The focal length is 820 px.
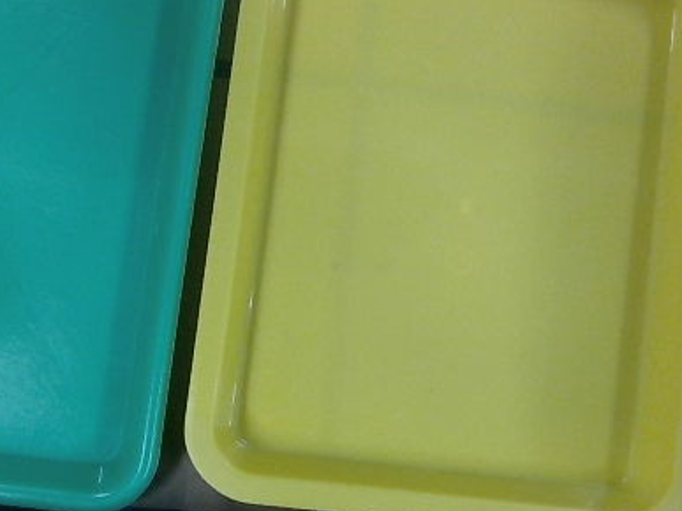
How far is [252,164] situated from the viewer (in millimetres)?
419

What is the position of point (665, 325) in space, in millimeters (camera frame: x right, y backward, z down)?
(174, -438, 37)

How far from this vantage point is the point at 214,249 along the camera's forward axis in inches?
15.84

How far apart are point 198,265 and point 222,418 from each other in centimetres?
8.0

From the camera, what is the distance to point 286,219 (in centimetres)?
43.5

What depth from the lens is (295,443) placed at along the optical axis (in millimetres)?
420

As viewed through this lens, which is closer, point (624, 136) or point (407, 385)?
point (407, 385)

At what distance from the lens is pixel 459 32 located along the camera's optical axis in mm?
459

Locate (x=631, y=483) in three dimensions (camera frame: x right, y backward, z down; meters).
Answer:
(0.156, -0.431, 0.122)

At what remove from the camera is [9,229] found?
419 millimetres

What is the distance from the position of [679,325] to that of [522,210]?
0.336 feet

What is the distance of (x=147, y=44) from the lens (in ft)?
1.438

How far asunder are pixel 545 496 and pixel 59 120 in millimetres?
317

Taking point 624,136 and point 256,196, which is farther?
point 624,136

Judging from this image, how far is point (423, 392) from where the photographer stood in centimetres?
43.2

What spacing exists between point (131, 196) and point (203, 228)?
4.1cm

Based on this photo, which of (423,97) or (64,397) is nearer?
(64,397)

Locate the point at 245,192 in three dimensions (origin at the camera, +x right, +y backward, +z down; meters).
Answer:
(-0.048, -0.414, -0.031)

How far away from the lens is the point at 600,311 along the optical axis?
0.448 m

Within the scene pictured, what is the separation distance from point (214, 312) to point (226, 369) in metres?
0.029

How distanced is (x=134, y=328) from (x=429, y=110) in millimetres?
195
